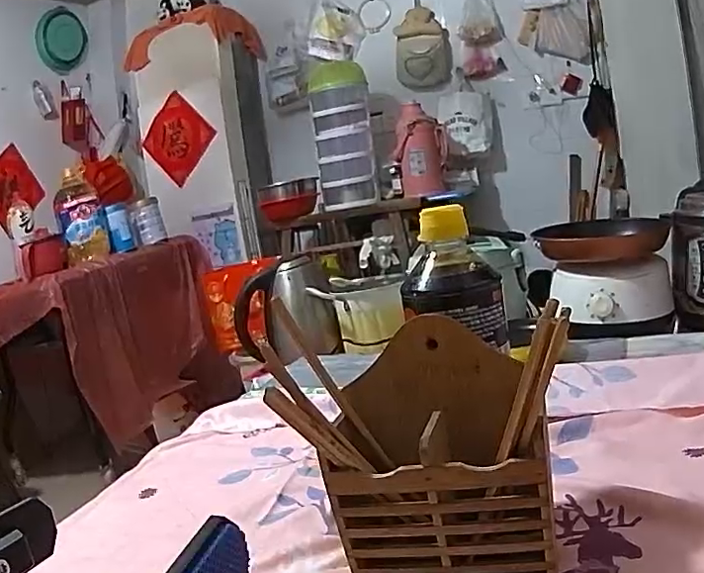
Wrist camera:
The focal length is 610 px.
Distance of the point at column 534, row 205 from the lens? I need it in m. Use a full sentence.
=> The camera is separated from the point at column 534, row 205 by 2.55 m.
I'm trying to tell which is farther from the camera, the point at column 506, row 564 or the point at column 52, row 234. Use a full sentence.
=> Between the point at column 506, row 564 and the point at column 52, row 234, the more distant from the lens is the point at column 52, row 234.
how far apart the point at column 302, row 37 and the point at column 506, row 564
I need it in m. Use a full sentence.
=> The 3D distance between the point at column 302, row 37 and the point at column 506, row 564 comes to 2.79 m.
